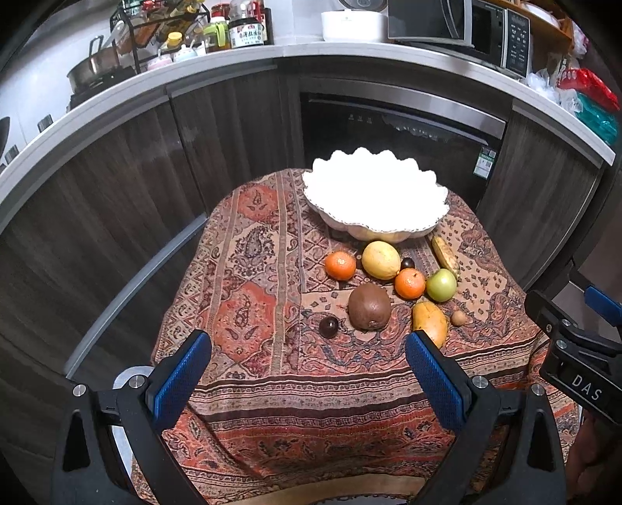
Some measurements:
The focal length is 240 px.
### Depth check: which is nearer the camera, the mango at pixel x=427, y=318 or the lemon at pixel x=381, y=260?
Closer: the mango

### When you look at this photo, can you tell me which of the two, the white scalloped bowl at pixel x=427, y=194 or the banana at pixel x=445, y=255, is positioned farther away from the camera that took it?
The white scalloped bowl is the more distant one.

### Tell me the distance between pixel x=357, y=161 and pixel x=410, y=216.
It comes to 183 millimetres.

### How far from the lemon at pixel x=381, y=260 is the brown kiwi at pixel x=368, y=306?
It's about 80 millimetres.

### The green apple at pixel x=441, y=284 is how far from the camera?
The camera is 307 millimetres from the green apple at pixel x=441, y=284.

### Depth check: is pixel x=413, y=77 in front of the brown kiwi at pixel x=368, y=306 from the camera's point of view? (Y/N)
N

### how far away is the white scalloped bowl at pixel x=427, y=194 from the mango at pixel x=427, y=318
Roughly 289 millimetres in a straight line.

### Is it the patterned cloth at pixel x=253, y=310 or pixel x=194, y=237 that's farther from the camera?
Pixel x=194, y=237 lies farther out.

